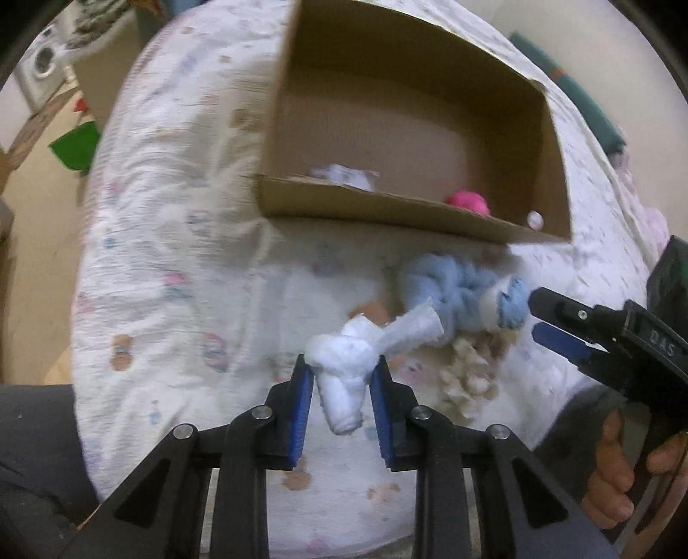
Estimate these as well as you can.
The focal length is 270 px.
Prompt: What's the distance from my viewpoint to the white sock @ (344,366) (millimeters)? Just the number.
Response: 101

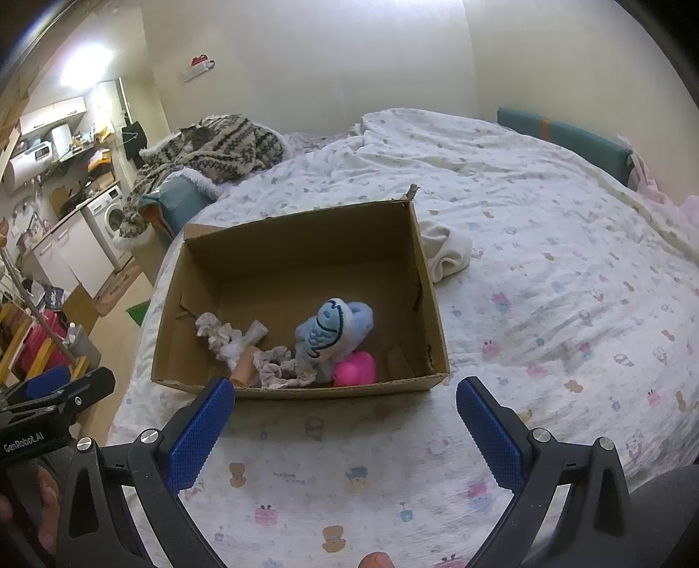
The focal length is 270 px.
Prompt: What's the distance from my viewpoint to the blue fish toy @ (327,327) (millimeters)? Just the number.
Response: 238

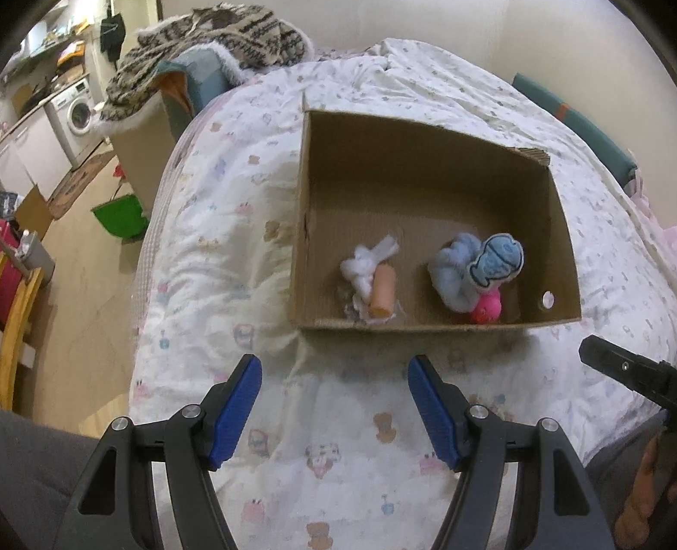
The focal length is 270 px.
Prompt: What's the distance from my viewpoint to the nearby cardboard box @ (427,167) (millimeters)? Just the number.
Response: 269

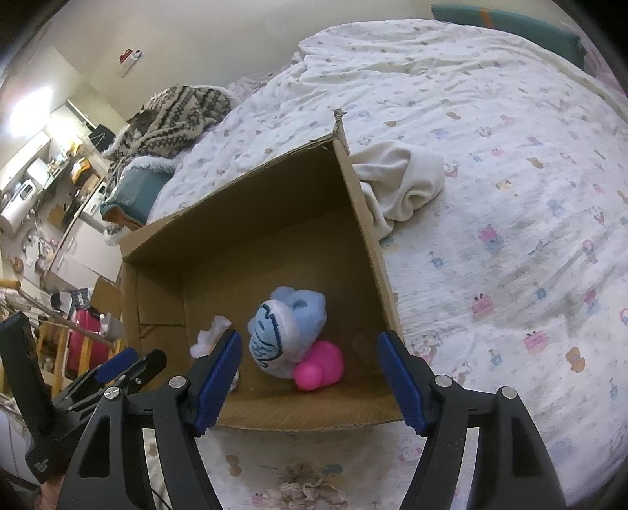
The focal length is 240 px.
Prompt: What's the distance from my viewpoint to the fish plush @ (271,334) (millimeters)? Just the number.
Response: 162

